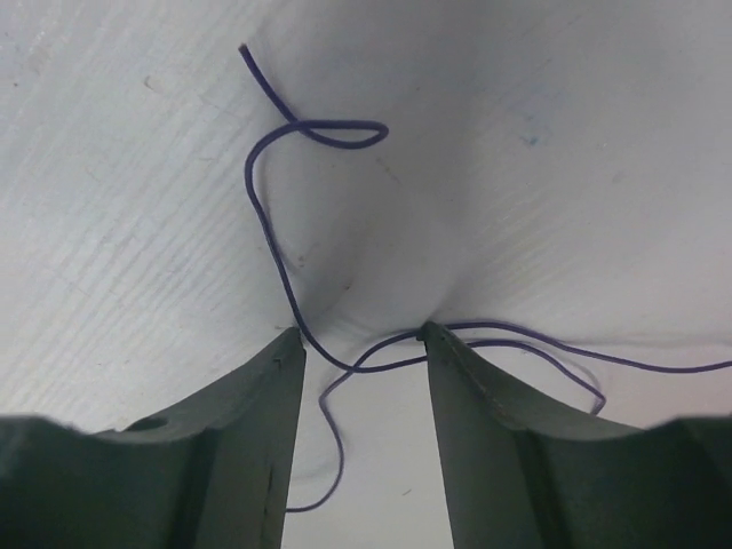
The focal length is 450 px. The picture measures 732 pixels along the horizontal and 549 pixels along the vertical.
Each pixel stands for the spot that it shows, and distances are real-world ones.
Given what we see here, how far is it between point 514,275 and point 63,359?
0.16m

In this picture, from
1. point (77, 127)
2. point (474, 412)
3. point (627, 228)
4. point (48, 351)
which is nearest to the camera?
point (474, 412)

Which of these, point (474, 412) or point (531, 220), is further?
point (531, 220)

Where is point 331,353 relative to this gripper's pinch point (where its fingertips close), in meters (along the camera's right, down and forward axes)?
(-0.011, 0.008, 0.007)

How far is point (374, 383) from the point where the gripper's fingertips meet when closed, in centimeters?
2.7

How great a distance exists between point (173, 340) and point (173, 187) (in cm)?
5.8

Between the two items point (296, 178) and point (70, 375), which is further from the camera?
point (70, 375)

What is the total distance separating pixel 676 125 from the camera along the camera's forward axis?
0.11 m

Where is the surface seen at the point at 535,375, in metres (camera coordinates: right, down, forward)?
(0.063, 0.036, 0.167)

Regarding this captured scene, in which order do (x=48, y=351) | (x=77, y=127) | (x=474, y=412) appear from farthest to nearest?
(x=48, y=351)
(x=77, y=127)
(x=474, y=412)

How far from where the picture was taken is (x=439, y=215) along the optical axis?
0.13 metres

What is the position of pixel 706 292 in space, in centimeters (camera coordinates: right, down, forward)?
(11.2, 0.4, 14.6)

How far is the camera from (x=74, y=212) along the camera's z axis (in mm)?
121

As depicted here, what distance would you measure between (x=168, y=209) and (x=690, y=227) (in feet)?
0.49

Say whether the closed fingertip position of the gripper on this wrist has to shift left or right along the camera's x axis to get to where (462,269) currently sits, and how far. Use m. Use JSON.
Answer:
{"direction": "right", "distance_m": 0.031}

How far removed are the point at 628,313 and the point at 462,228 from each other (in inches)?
2.77

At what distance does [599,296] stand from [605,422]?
8.4 cm

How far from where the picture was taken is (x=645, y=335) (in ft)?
0.51

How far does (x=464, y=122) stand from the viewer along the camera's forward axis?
11.1 centimetres

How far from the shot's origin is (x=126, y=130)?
0.357 feet

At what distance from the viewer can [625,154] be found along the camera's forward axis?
0.384 ft

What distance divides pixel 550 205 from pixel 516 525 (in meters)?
0.09

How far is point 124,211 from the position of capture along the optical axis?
0.12 meters

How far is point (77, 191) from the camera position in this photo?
11.8 centimetres

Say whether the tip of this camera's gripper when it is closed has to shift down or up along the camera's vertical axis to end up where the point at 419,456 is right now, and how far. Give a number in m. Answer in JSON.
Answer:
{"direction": "down", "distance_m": 0.060}

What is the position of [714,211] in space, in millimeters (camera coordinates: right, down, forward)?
(100, -20, 128)

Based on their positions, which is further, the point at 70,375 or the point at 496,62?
the point at 70,375
